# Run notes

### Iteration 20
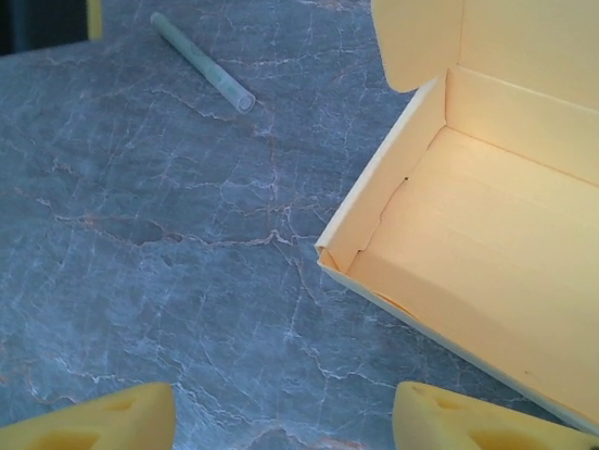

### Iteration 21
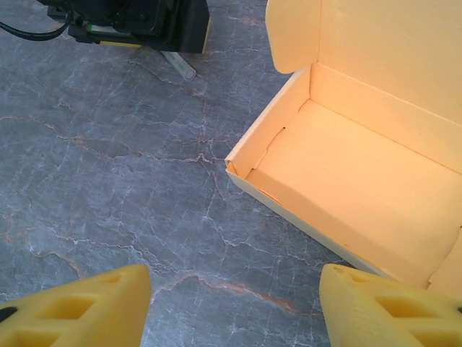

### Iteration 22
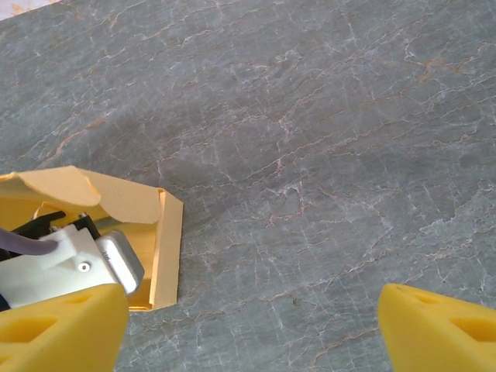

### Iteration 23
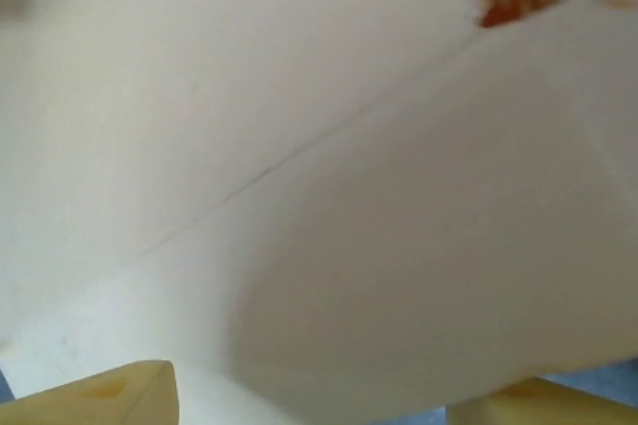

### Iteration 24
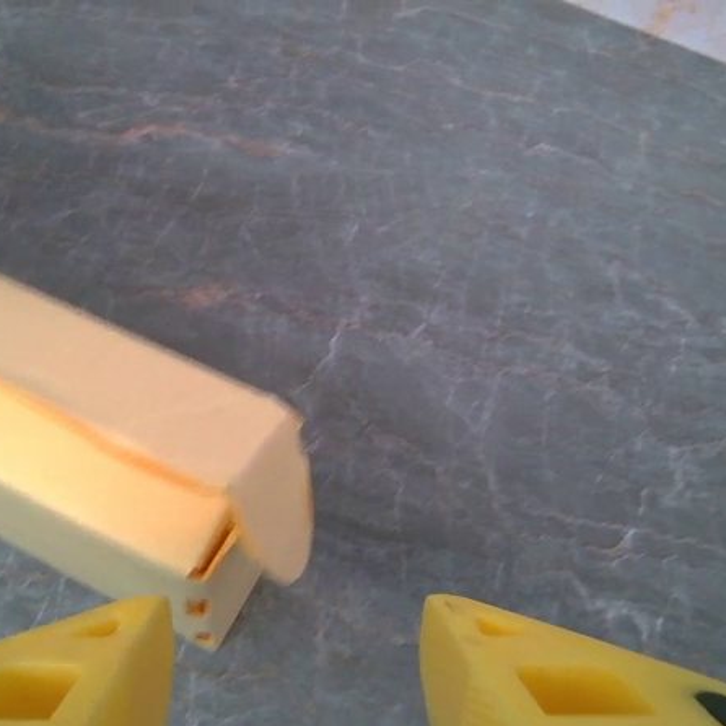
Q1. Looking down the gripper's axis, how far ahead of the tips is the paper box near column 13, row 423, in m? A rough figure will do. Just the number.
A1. 0.04

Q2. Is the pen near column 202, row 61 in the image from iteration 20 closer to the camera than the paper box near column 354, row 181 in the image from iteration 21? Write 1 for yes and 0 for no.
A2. 0

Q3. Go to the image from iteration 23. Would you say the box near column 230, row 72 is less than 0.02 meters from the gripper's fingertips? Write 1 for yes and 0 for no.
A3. 0

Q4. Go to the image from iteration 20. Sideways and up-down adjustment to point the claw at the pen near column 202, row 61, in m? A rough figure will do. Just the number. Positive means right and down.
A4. [-0.05, -0.06]

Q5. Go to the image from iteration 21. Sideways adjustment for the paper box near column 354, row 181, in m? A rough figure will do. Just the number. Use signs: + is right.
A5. +0.09

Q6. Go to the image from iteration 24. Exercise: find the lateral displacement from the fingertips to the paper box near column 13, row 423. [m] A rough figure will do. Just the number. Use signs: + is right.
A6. -0.06

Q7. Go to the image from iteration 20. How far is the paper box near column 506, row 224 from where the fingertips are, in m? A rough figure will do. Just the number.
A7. 0.15

